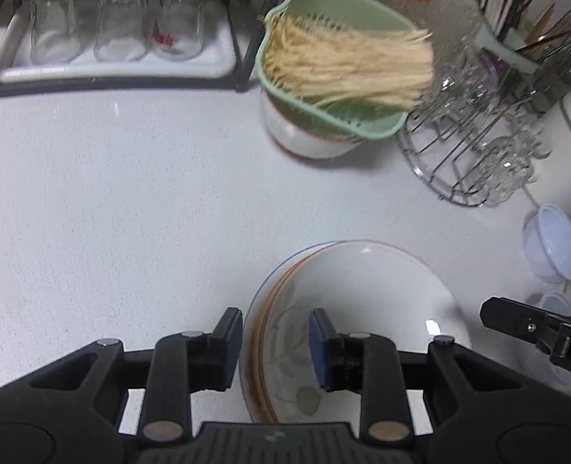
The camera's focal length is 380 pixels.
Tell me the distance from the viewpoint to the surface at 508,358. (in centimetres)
37.8 centimetres
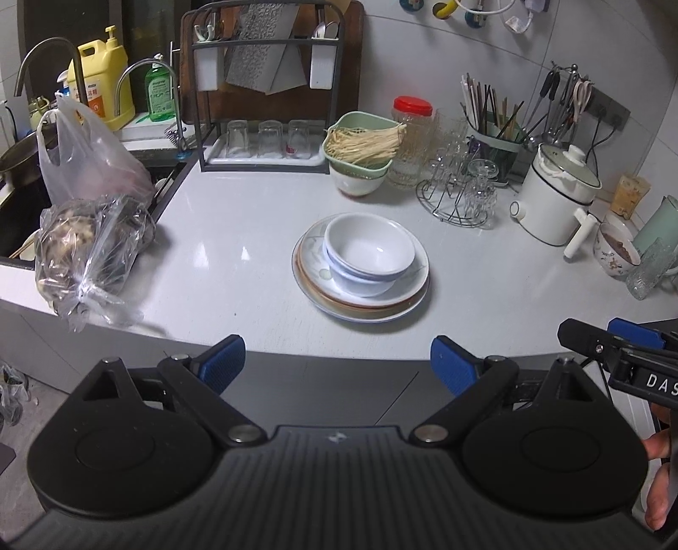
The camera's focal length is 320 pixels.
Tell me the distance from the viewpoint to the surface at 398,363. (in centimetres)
40.9 centimetres
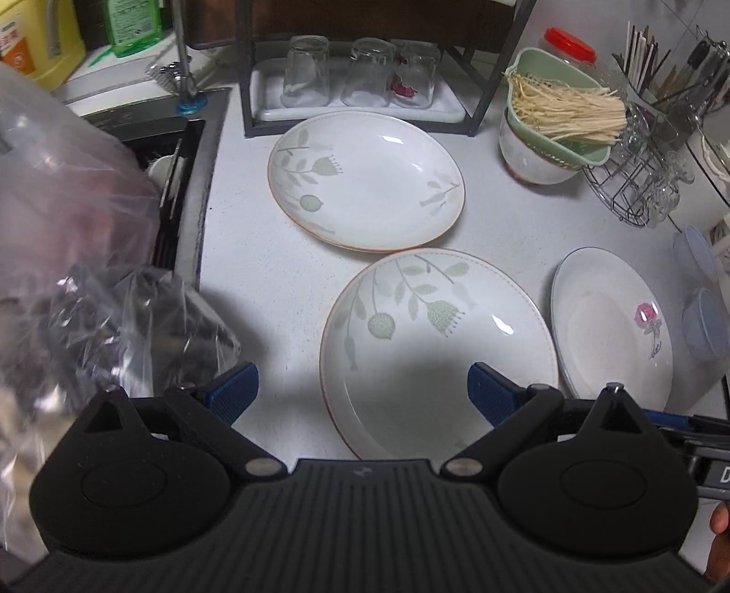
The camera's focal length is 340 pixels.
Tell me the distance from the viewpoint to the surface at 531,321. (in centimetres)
26.3 centimetres
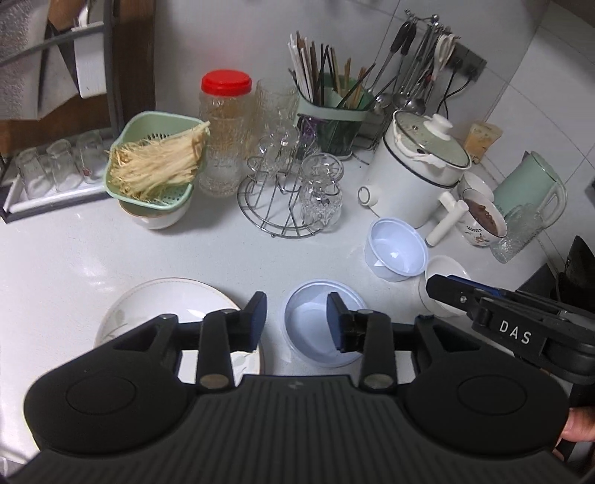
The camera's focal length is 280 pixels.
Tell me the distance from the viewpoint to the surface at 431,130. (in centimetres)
43.3 centimetres
